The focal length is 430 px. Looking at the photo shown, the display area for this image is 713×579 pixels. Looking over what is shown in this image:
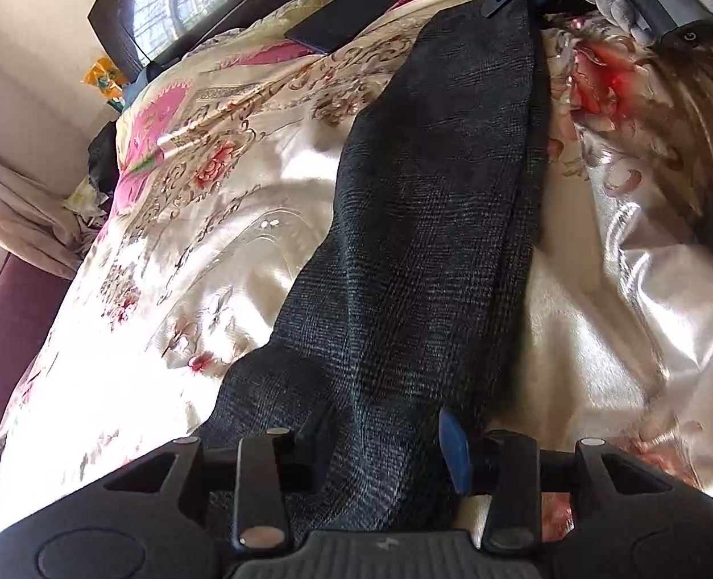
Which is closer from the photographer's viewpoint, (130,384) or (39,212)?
(130,384)

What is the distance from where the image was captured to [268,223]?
391mm

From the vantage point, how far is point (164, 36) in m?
1.043

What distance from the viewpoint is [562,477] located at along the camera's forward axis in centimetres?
8.5

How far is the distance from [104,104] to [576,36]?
6.796 feet

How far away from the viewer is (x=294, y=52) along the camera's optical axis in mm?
622

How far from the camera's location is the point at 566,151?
0.234 m

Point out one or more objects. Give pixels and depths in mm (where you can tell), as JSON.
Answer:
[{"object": "dark pants", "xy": [428, 215]}, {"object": "floral satin bedspread", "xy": [201, 237], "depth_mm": 523}]

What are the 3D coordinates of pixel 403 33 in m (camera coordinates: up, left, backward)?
(0.319, -0.053, -0.459)

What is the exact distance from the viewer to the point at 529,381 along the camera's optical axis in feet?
0.571

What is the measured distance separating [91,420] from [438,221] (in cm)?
50.6

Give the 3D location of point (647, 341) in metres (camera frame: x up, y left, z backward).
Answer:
(-0.020, -0.120, -0.145)

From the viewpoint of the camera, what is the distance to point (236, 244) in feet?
1.386

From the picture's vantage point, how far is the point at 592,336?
16.3 centimetres

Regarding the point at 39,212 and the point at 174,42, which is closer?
the point at 174,42

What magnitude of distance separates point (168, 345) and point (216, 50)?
706 millimetres

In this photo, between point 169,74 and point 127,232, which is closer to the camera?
point 127,232

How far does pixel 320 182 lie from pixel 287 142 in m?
0.147
